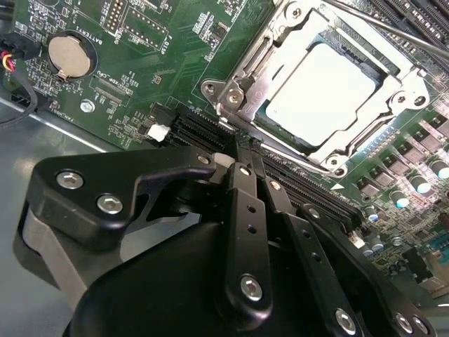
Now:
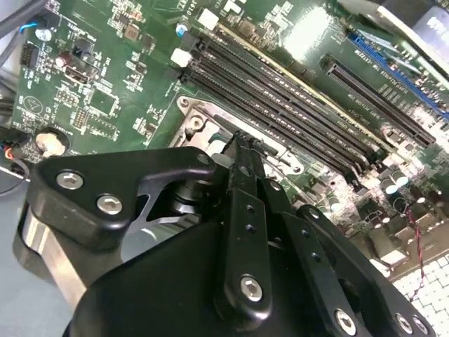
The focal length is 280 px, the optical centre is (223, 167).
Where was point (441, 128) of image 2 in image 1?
out of view
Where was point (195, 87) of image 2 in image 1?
out of view
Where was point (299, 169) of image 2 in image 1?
[420, 101]
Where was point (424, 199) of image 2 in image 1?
out of view
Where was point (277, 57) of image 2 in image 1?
out of view
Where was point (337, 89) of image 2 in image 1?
out of view
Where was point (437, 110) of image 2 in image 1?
out of view
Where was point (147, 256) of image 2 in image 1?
on the gripper
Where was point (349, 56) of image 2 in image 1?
out of view
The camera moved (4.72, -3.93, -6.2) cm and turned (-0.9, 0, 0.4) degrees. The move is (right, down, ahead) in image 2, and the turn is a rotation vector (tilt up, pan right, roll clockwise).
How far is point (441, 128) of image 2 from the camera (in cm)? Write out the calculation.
Same point in image 1: out of view, so can't triangulate
Estimated depth ~ 18.1 cm
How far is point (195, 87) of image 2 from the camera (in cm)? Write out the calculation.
Same point in image 1: out of view, so can't triangulate
Estimated depth ~ 17.3 cm
